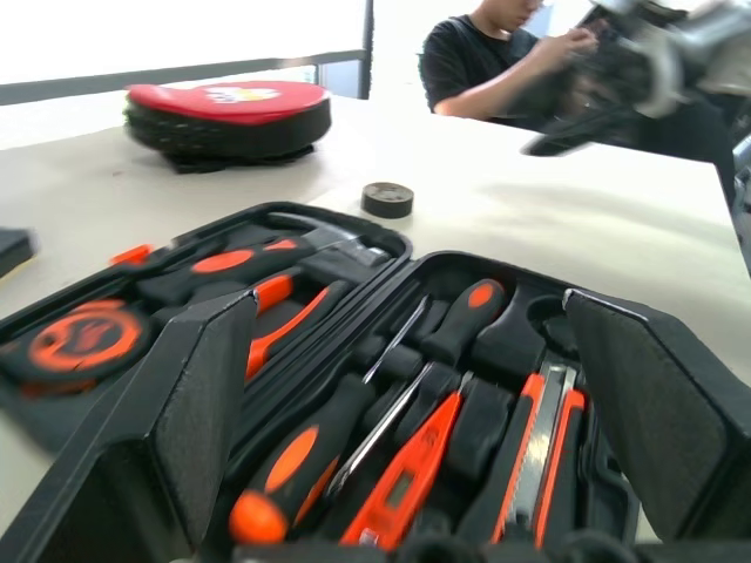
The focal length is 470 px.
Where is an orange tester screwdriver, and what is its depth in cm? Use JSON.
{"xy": [407, 485], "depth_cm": 17.5}
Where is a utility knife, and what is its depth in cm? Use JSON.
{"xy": [542, 452], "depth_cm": 19.3}
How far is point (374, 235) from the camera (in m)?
0.350
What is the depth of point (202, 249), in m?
0.306
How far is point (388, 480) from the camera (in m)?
0.174
